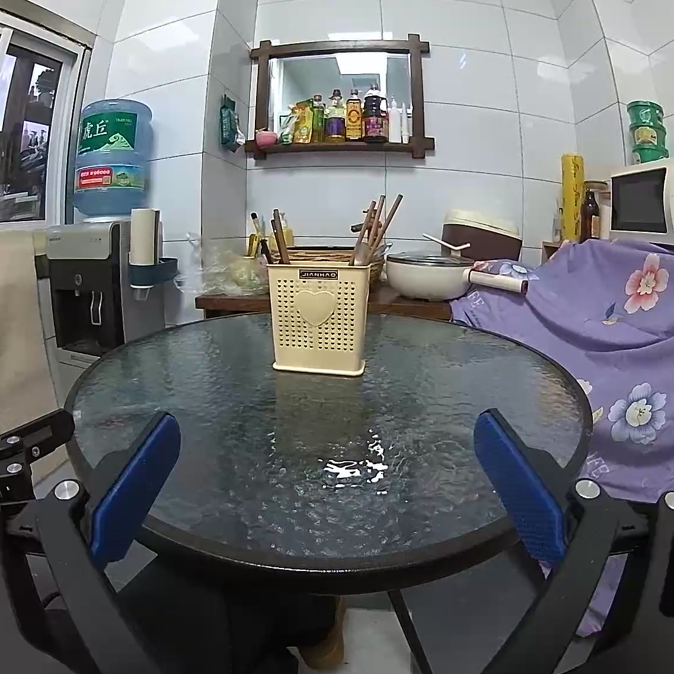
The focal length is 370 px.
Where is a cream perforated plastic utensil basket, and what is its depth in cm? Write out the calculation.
Position in the image: (318, 301)
Edge pixels: (313, 372), (319, 262)
Apparent size = √((319 − 313)² + (372 − 262)²) = 110 px
Physical size ≈ 15.8 cm
Distance from the camera = focal length × physical size / apparent size = 370 × 15.8 / 110 = 53.1 cm
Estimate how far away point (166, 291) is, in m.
1.21
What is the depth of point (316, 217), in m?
1.48
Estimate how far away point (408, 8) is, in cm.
122.0
